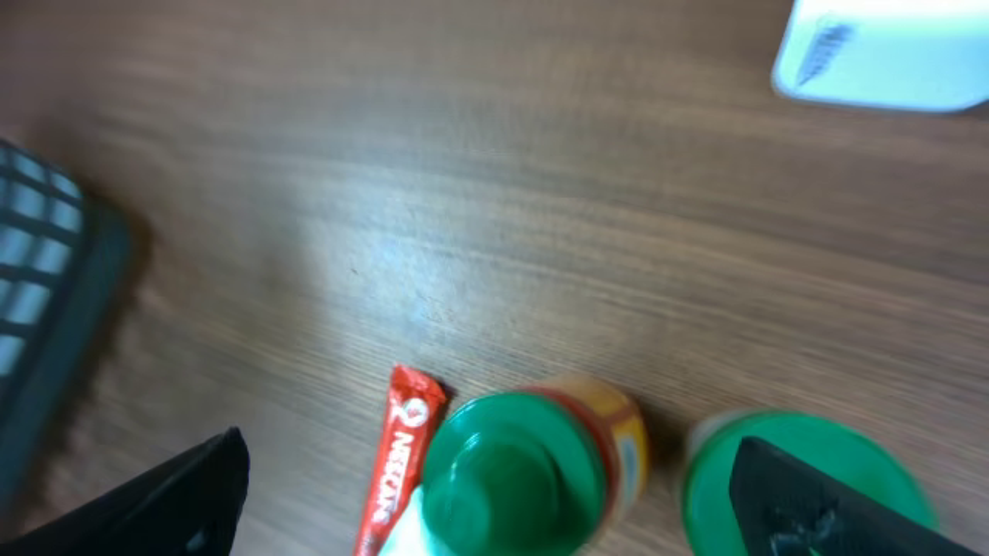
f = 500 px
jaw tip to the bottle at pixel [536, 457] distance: 1.5 inches
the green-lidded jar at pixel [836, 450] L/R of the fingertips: right
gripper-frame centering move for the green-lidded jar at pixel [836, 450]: right: 4.1 inches, down: 1.5 inches
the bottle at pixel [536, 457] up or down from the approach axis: down
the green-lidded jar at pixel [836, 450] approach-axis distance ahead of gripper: 1.7 inches
